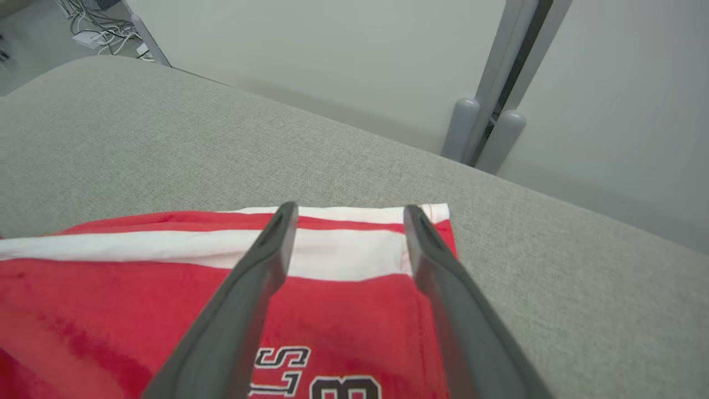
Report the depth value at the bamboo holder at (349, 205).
bamboo holder not visible

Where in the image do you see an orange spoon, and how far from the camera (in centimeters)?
not in the image

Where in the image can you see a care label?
no care label in view

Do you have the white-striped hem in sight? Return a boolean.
true

